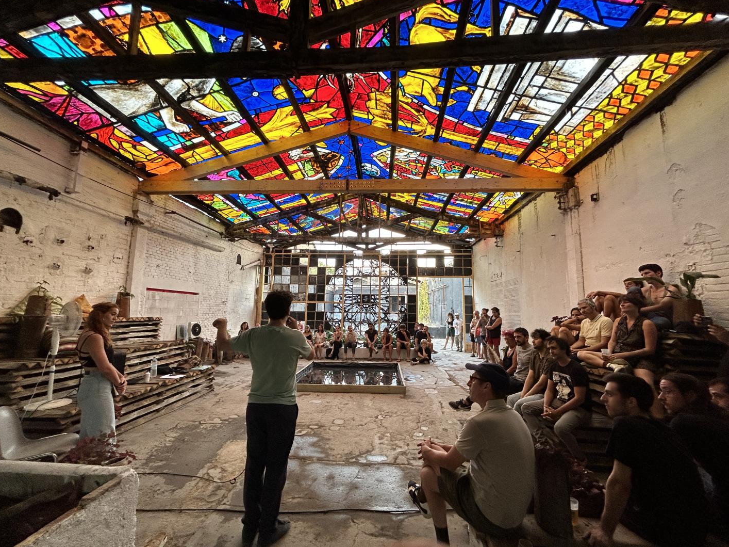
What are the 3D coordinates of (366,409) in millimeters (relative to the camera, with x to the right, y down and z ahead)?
(34, 2051, 4700)

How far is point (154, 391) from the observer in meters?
4.19

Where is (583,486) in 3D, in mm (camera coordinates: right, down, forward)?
(1575, 1531, 2233)

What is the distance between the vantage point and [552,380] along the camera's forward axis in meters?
3.16

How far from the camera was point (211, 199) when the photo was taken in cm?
849

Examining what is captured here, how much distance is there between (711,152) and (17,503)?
6334 millimetres

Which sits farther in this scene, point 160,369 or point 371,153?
point 371,153

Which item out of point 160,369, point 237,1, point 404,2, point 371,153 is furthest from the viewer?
point 371,153

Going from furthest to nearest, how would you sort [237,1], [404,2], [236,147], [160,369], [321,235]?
[321,235], [236,147], [160,369], [237,1], [404,2]

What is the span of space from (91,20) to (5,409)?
394cm

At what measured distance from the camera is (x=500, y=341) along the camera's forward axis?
8907 millimetres

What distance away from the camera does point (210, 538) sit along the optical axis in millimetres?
1986

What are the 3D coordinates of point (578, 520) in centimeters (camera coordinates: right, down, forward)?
(149, 172, 217)

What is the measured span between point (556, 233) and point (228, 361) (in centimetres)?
942

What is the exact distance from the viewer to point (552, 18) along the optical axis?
355 centimetres

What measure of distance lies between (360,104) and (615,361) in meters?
5.42

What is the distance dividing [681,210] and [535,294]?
4351 mm

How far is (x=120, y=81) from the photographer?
4076 mm

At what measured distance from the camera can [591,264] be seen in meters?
5.81

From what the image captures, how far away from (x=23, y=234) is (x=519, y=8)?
22.9 feet

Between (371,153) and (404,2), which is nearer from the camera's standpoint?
(404,2)

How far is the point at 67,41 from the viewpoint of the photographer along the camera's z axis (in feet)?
11.8
